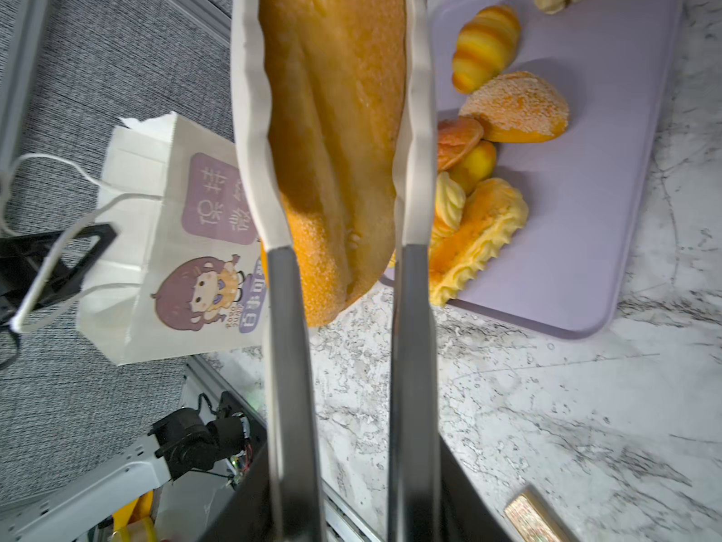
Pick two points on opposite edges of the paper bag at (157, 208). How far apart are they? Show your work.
Real size ≈ 22.4 cm
Endpoints: (146, 120), (178, 356)
Size in the image = √((178 - 146)² + (356 - 120)²) = 238 px
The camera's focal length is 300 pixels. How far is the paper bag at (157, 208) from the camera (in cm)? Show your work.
Distance from the camera = focal length · real size / size in the image = 300 · 22.4 / 238 = 28.2 cm
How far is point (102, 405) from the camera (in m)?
0.68
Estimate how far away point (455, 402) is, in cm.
34.4
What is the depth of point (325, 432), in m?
0.46
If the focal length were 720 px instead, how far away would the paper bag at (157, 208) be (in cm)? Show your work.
Distance from the camera = focal length · real size / size in the image = 720 · 22.4 / 238 = 67.8 cm
